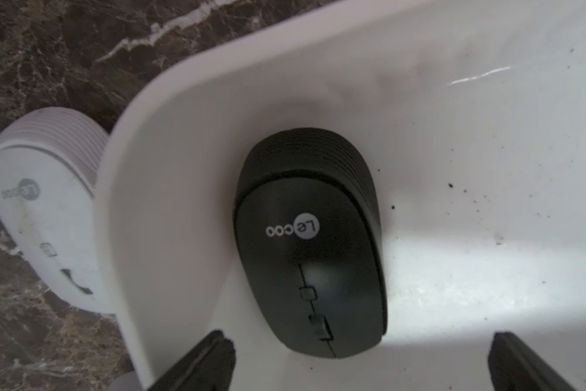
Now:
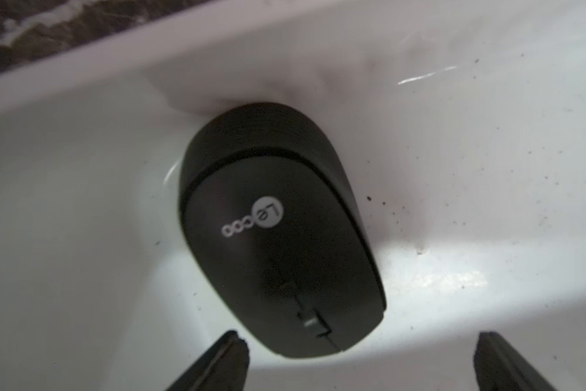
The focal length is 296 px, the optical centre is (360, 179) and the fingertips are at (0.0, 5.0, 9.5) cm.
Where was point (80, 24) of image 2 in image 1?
[208, 25]
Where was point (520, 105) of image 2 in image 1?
out of view
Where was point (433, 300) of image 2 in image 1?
[510, 292]
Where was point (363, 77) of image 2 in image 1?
[454, 66]
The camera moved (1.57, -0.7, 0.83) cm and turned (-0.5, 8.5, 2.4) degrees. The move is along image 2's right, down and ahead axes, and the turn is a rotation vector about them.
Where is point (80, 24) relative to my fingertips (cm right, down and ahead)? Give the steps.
Same point in image 1: (208, 25)
Lens distortion: small
Without the rotation = (208, 25) rotated by (0.5, -8.5, -2.4) degrees = (139, 15)
Disparity in x = 139 − 80 = 59 px
Pixels from centre = 139 − 360 = -221 px
Depth = (focal length × move right − pixels from centre × move ahead) ÷ disparity = (296 × 1.57 − (-221) × 0.83) ÷ 59 = (464.72 − (-183.43)) ÷ 59 = 648.15 ÷ 59 = 11.0 cm
Right of the camera ≈ -10.4 cm
Down from the camera ≈ -5.4 cm
From the fingertips = (right, down, depth) − fingertips = (-10.4, -5.4, 11.0) − (0.0, 5.0, 9.5) = (-10.4, -10.4, 1.5) cm
Between the fingers? no
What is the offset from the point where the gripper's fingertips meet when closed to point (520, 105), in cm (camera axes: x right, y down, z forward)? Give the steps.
Same point in image 1: out of view, so can't triangulate
Estimated depth ≈ 11.4 cm
Right of the camera ≈ 6.2 cm
Down from the camera ≈ -2.7 cm
From the fingertips = (right, down, depth) − fingertips = (6.2, -2.7, 11.4) − (0.0, 5.0, 9.5) = (6.2, -7.7, 1.9) cm
Between the fingers? no
